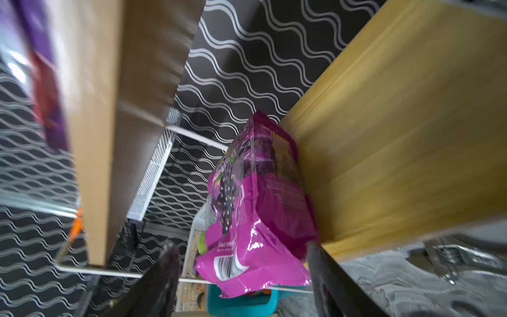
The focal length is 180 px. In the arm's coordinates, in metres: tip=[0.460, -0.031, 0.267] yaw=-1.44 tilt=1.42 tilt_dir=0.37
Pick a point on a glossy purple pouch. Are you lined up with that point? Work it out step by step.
Glossy purple pouch: at (259, 236)
Spot straight below the gripper: (447, 303)
Error right in the picture: about -0.015 m
Error up in the picture: about 0.020 m
Picture right, in the arm's axes = (cos(yaw), sin(yaw)) = (cos(-1.44), sin(-1.44)) = (0.130, -0.991)
Picture up, in the arm's axes = (-sin(yaw), cos(yaw)) = (0.991, 0.130)
Move = error right * picture right + error up * picture up = -0.015 * (0.130, -0.991) + 0.020 * (0.991, 0.130) = (0.018, 0.017) m
Goal = tip + move = (0.460, -0.031) + (0.018, 0.017) = (0.478, -0.014) m
Length of the move = sqrt(0.018^2 + 0.017^2) = 0.025 m
Lined up (within 0.02 m)? 0.025 >= 0.02, so no
